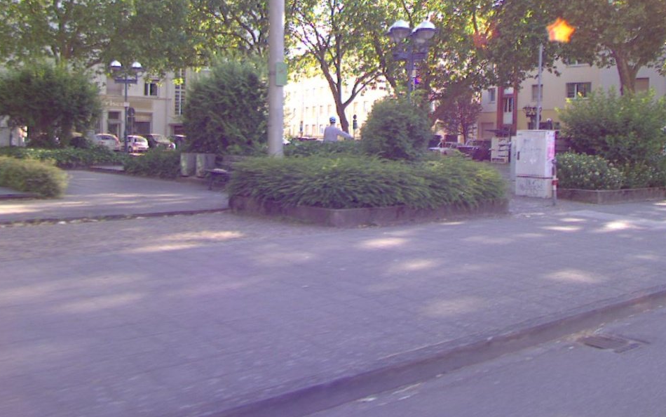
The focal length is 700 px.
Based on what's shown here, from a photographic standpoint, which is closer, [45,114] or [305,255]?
[305,255]

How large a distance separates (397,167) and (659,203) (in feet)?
23.7

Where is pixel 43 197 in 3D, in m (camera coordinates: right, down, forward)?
(-5.49, -0.19, 12.90)

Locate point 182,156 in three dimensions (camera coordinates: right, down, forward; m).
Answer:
(-4.17, -1.38, 19.02)

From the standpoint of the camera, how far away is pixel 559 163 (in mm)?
17061

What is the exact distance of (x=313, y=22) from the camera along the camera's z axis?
5322 cm

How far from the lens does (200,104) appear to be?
62.0ft

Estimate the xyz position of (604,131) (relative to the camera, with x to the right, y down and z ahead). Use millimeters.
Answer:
(7072, -1960, 18519)

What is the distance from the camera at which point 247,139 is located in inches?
721

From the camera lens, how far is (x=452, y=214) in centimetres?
1251

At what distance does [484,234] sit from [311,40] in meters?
52.1

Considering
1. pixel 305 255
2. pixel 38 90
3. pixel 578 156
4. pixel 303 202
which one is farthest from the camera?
pixel 38 90

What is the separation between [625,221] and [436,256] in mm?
6066

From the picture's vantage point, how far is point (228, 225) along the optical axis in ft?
33.1

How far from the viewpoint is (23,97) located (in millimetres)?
23729

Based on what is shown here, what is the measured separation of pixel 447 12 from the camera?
4682cm

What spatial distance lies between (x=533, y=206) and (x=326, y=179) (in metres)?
5.40

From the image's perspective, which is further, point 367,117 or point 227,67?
point 227,67

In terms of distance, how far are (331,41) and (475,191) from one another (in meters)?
53.5

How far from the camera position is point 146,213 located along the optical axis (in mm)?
11575

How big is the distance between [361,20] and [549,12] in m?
14.3

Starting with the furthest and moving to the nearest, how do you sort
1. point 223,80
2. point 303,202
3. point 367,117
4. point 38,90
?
point 38,90 → point 223,80 → point 367,117 → point 303,202
